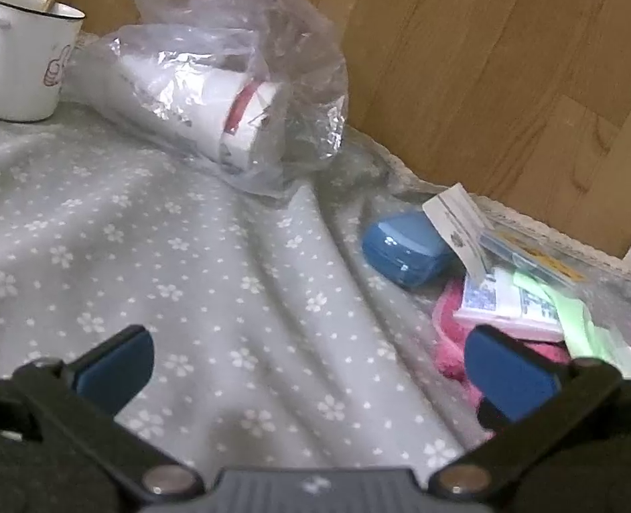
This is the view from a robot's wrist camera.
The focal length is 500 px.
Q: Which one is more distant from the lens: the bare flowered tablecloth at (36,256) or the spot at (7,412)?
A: the bare flowered tablecloth at (36,256)
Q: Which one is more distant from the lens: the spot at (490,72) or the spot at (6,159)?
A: the spot at (490,72)
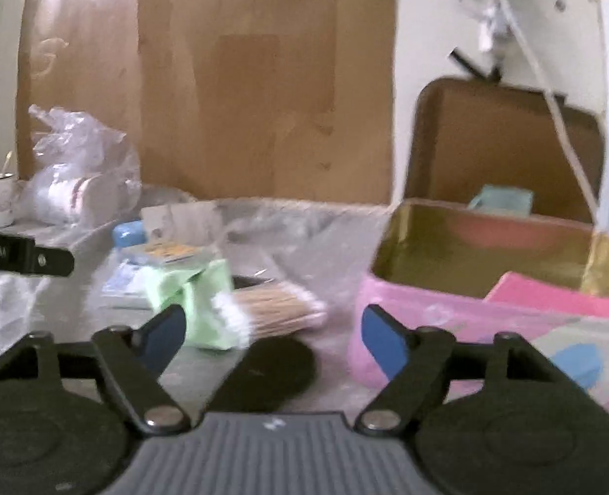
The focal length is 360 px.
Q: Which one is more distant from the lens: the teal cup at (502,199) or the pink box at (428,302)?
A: the teal cup
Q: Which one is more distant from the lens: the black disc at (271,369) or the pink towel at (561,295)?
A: the pink towel
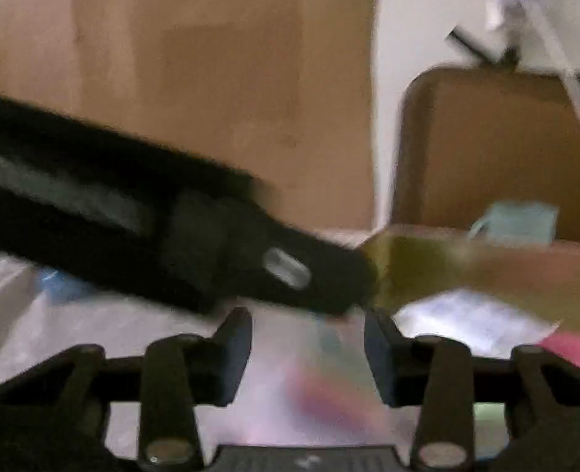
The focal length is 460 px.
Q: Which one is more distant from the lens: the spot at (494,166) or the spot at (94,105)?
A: the spot at (94,105)
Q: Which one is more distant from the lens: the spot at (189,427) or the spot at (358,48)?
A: the spot at (358,48)
